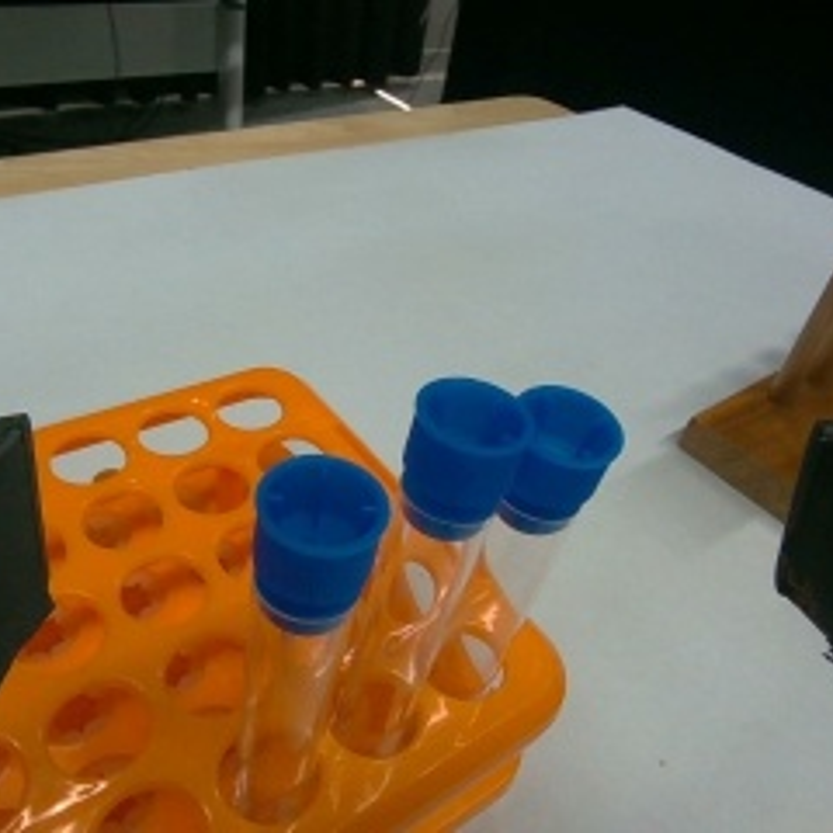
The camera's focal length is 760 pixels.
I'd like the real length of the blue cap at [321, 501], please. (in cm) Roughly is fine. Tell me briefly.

It's about 2 cm long.

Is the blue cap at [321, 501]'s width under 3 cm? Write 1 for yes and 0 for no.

1

